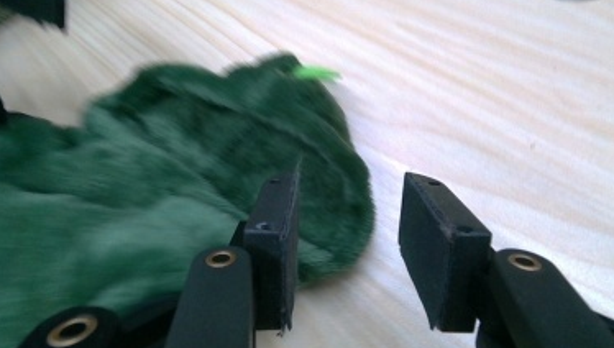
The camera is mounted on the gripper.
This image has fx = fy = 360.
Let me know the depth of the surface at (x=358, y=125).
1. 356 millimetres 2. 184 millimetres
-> 2
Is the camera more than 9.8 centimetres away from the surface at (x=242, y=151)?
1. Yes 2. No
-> 1
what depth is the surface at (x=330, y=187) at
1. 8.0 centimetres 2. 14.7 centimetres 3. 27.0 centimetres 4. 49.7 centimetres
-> 2
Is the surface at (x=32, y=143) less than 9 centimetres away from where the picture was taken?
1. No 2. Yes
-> 1
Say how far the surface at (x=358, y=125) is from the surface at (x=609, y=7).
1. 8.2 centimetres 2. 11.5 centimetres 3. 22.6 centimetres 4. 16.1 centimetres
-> 4
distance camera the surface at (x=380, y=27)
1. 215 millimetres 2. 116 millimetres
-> 1
